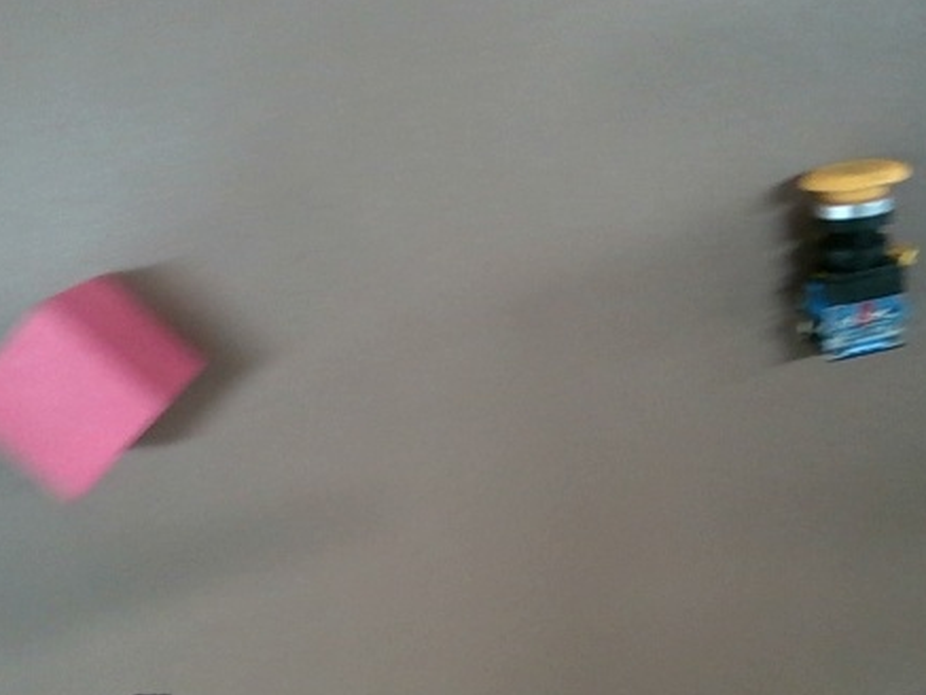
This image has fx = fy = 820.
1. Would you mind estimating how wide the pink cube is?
3in.
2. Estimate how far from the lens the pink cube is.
12in.
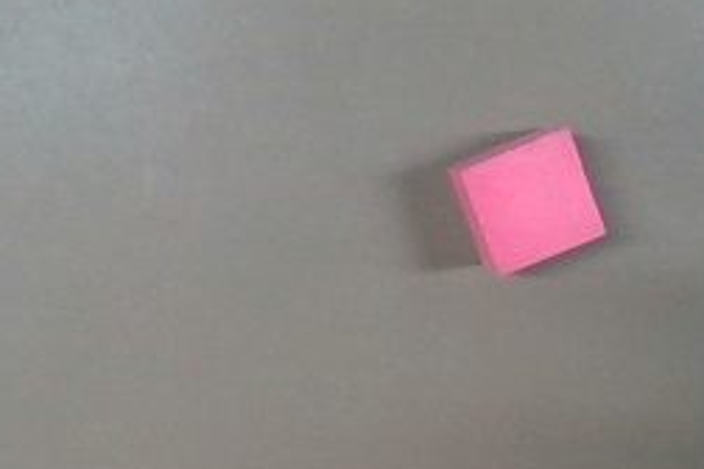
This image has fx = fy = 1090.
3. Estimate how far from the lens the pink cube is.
22in.
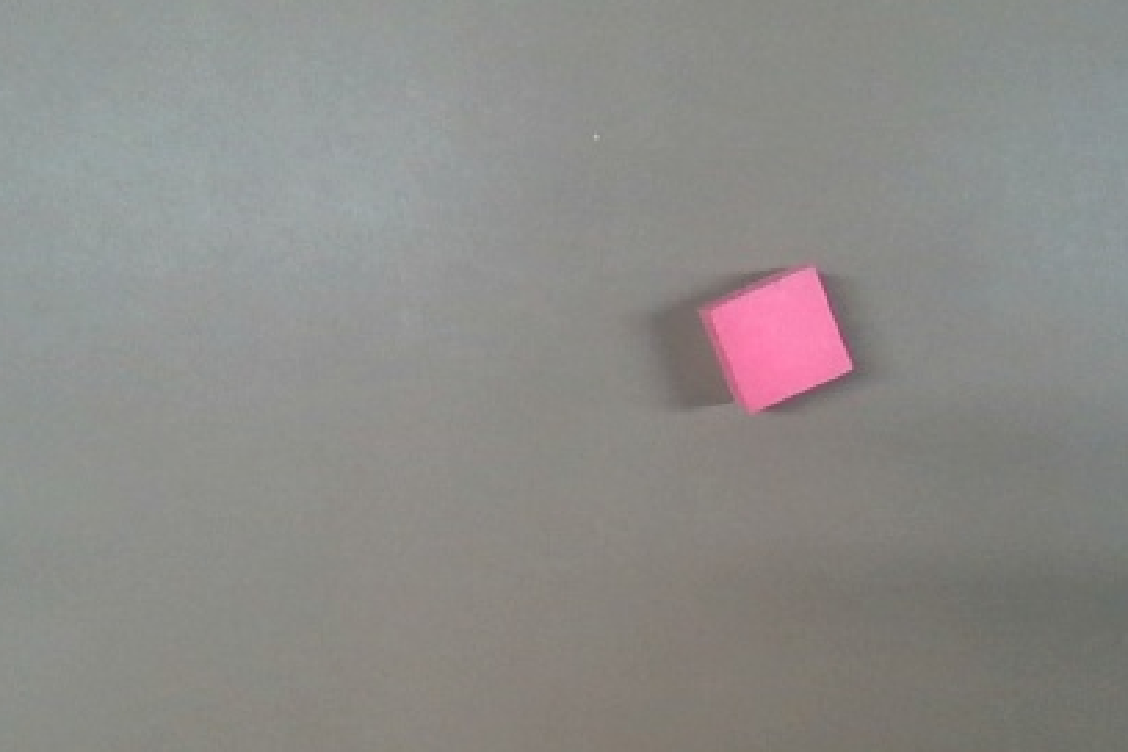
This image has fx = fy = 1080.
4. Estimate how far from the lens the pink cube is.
22in.
